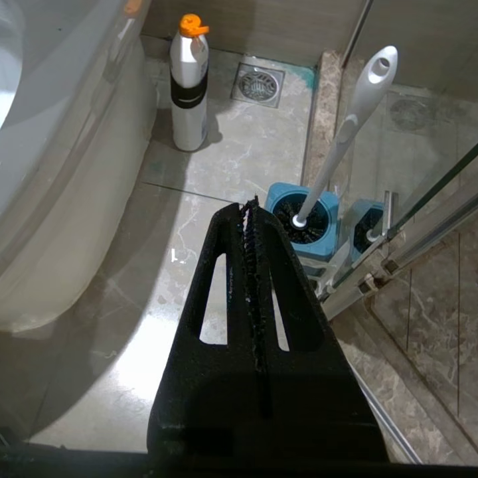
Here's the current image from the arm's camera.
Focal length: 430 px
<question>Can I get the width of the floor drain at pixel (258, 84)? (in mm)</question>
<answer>99 millimeters.</answer>
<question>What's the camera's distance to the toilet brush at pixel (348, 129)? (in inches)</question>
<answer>16 inches.</answer>
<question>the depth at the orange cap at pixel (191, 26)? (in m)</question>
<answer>0.59 meters.</answer>
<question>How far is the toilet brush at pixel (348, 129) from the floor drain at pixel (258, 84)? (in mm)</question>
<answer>525 millimeters.</answer>
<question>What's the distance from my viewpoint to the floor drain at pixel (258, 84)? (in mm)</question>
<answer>889 millimeters.</answer>
